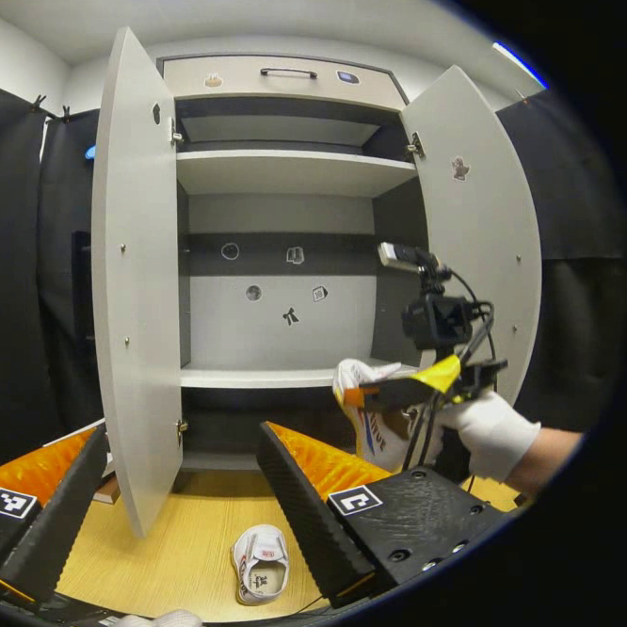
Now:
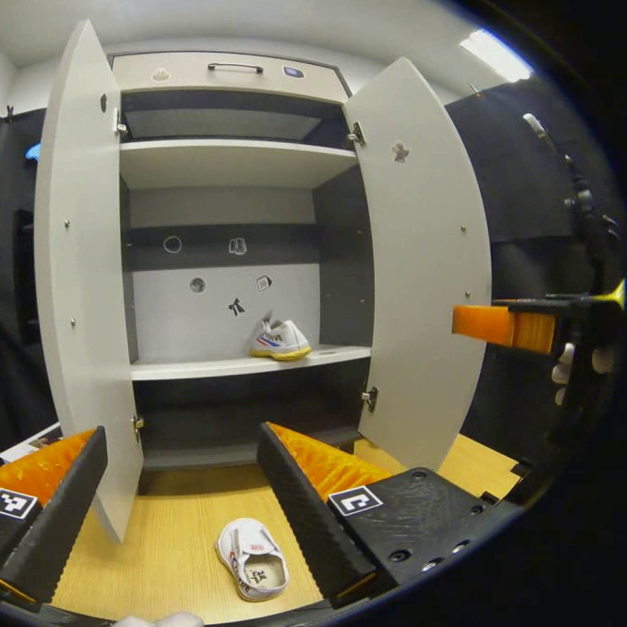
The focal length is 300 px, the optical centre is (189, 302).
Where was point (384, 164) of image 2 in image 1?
[443, 179]
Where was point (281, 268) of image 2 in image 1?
[337, 279]
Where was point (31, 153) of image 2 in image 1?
[90, 154]
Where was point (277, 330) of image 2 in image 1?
[329, 342]
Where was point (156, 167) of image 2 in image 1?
[214, 174]
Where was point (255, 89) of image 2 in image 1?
[310, 96]
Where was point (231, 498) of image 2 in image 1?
[259, 503]
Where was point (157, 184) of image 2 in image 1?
[216, 190]
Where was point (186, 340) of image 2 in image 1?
[239, 346]
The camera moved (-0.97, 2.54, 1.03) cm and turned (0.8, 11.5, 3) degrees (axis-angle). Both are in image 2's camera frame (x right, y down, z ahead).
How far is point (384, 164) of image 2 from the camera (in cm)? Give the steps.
Match in image 1: (443, 179)
Lens distortion: too large to triangulate
Estimated depth ≈ 40.0 cm
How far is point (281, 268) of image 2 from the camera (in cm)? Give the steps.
Match in image 1: (337, 279)
Lens distortion: too large to triangulate
Estimated depth ≈ 67.6 cm
